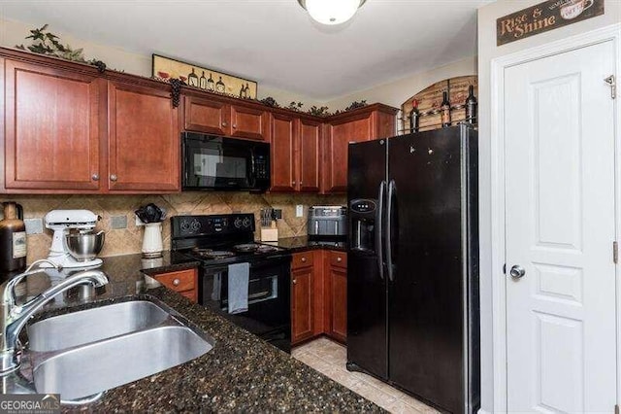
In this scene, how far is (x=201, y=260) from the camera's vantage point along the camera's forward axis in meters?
2.32

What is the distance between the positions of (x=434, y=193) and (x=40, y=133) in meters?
2.40

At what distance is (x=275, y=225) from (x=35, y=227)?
1865mm

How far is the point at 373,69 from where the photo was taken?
293 centimetres

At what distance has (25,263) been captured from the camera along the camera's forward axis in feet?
6.82

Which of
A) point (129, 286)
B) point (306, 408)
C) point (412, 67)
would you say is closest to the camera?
point (306, 408)

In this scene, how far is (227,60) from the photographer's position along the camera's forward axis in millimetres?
2721

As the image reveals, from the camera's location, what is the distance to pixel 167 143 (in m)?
2.42

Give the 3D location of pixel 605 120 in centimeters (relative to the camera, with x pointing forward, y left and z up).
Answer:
(157, -141, 41)

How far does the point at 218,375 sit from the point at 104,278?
0.44 metres

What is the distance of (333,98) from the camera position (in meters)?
3.85

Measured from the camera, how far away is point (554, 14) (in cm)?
171

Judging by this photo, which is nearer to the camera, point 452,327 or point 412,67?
point 452,327

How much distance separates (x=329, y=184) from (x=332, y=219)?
0.38 metres

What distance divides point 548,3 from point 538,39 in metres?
0.17

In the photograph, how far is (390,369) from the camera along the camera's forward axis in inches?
92.3

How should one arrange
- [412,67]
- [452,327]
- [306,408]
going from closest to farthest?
[306,408] → [452,327] → [412,67]

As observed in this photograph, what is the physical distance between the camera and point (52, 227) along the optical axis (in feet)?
6.75

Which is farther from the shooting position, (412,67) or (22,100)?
(412,67)

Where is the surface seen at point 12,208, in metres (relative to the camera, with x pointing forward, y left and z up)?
(2.03, 1.84, -0.01)

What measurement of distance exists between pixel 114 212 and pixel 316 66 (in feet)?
6.62

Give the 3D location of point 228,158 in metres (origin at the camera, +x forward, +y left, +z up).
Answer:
(2.70, 0.67, 0.39)
